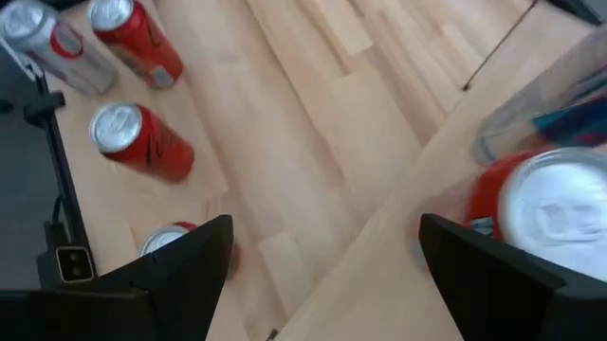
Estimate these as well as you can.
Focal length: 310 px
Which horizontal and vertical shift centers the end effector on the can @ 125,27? 20.8 cm to the left, 8.8 cm up
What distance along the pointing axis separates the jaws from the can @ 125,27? 28.3 cm
